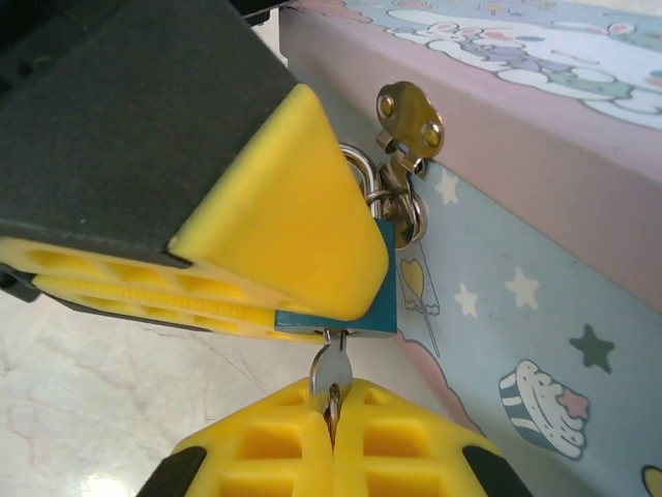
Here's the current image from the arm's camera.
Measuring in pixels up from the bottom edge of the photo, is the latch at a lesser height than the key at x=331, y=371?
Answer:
No.
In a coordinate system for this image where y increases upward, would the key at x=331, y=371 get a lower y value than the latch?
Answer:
Yes.
